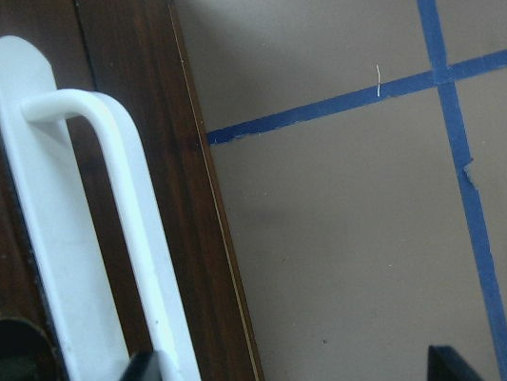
The handle at [24, 90] sideways from the fingers: how far? Report lengths in cm. 8.7 left
How far is the handle at [24, 90] from me, looking through this camera? Report lengths in cm. Number only. 14.1
